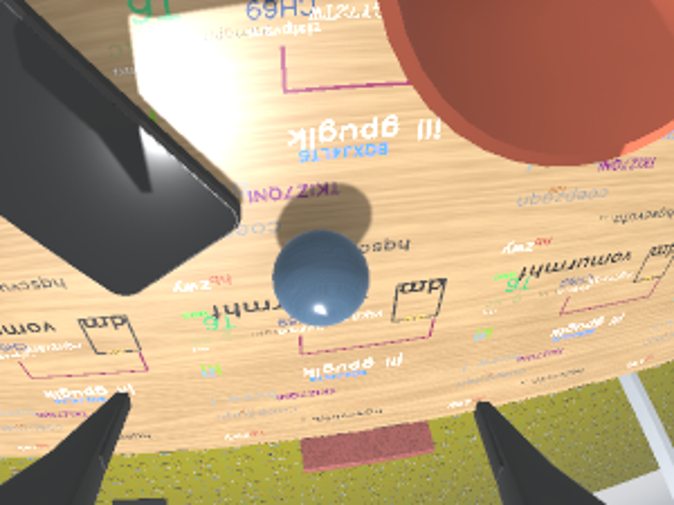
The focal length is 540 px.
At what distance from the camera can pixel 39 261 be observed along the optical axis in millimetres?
204

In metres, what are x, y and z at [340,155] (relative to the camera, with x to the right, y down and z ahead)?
(0.001, -0.035, 0.194)

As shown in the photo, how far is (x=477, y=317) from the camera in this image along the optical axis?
0.284 m

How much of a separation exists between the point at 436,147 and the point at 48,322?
0.192 m

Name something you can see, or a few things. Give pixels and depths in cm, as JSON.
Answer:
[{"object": "ball", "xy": [320, 277], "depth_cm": 19.2}, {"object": "phone", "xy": [34, 126], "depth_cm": 15.3}]

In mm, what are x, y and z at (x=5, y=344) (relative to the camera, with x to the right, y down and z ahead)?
(-168, 48, 238)

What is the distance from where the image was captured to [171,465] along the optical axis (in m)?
2.224

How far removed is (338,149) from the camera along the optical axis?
0.630 feet

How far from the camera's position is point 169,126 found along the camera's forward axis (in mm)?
173

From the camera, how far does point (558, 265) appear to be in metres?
0.265

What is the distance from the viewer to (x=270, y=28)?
155mm

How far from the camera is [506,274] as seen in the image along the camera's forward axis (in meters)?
0.262
